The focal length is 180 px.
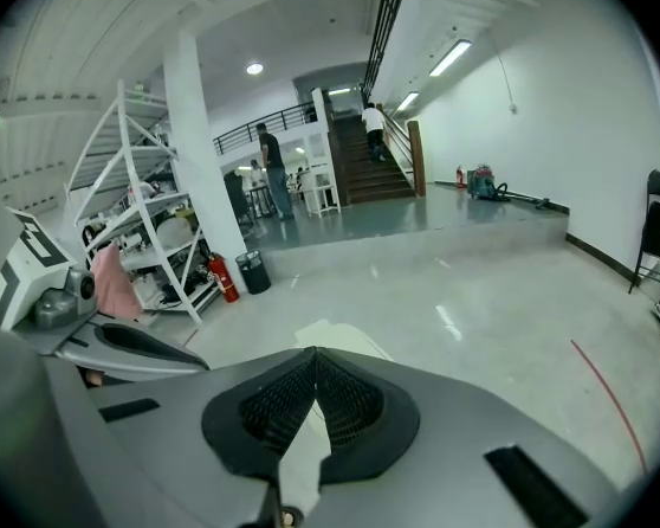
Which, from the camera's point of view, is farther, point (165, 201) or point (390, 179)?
point (390, 179)

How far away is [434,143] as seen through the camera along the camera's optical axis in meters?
3.593

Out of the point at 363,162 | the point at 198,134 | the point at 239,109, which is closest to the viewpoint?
the point at 198,134

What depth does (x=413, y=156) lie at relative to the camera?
8.442ft

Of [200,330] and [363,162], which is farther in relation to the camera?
[363,162]

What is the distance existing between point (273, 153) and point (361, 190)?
5.402 feet

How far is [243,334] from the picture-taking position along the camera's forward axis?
41.21 inches

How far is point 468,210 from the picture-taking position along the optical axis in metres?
1.671

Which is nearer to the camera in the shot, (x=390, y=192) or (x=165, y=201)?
(x=165, y=201)

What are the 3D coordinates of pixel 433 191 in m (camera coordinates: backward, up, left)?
(-3.090, 1.397, -2.017)

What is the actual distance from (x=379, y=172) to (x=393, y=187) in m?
0.544

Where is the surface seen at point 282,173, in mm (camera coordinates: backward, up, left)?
(-2716, 1509, 783)

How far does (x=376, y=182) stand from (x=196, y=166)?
9.521ft

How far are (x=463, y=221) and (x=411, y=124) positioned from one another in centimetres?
209.8

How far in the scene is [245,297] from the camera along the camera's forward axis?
1.462m

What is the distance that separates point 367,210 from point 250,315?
6.348 feet

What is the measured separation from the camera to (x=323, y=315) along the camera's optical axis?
43.59 inches

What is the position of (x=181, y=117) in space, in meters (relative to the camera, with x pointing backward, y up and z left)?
(-0.887, 1.154, 1.143)

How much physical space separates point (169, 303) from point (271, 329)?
0.993 meters

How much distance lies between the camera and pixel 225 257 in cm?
139.0

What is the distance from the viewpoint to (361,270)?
1.511m

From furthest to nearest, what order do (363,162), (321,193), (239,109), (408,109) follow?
(239,109), (408,109), (363,162), (321,193)

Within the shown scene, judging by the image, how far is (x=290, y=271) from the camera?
1.592 m
